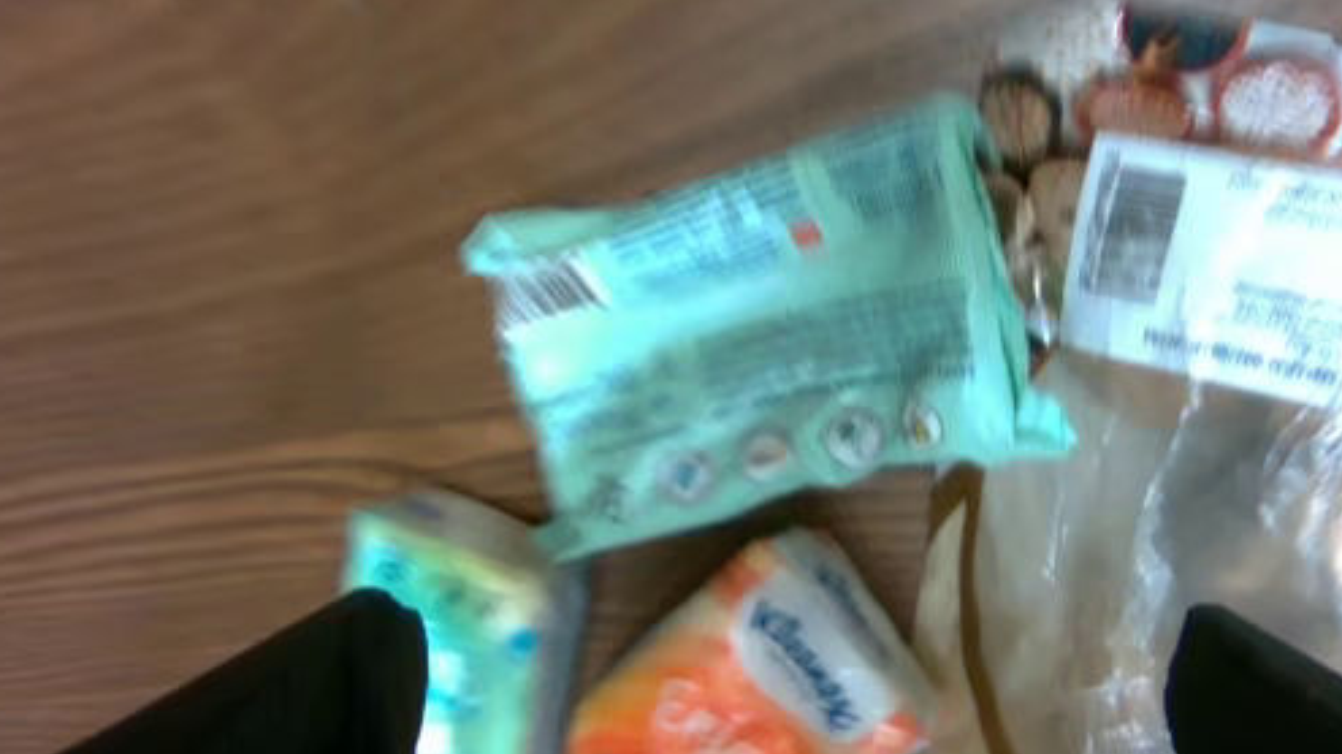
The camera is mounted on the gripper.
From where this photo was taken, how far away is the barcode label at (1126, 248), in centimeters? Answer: ~15.7 cm
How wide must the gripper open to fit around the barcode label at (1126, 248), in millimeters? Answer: ~12 mm
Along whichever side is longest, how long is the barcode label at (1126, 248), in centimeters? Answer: ~2.3 cm
